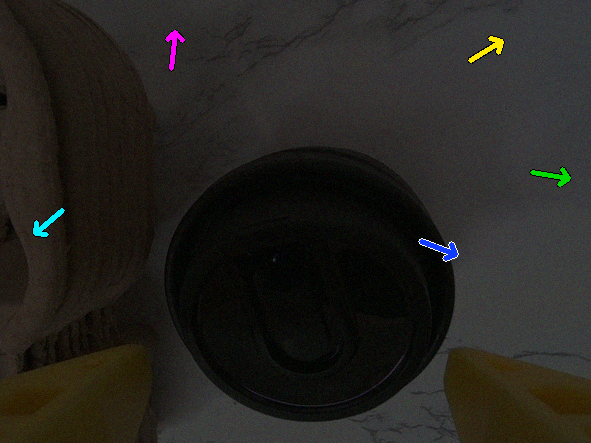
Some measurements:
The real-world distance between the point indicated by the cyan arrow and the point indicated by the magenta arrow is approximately 4 in.
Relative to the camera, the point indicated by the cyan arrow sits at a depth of 3 in.
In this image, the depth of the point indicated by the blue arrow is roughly 6 in.
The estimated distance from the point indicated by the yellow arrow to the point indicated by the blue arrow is 3 in.
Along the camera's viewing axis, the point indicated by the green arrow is 5 in out.
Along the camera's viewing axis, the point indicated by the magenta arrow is 6 in out.
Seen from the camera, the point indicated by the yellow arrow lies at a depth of 5 in.
